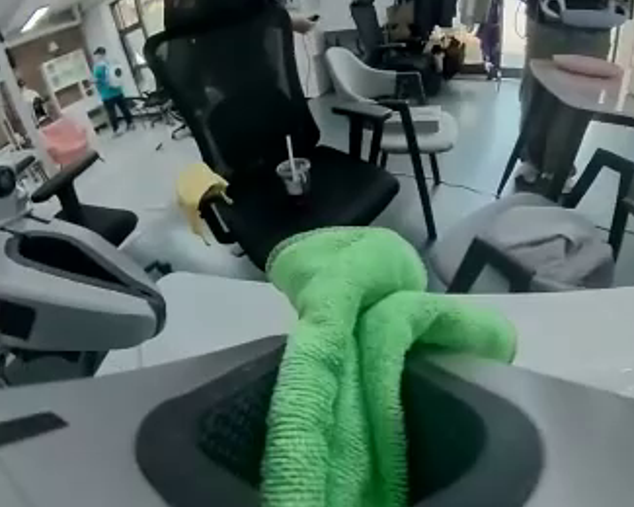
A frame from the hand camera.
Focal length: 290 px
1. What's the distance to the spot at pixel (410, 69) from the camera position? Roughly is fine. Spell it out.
Eight feet
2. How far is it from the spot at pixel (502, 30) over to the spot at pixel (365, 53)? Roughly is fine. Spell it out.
Six feet
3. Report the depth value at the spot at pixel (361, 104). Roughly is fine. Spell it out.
Three feet
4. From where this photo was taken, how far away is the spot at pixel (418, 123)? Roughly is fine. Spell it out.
Three feet
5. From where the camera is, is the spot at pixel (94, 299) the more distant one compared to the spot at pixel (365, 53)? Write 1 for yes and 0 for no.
0
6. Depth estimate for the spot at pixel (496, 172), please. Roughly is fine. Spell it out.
Five feet
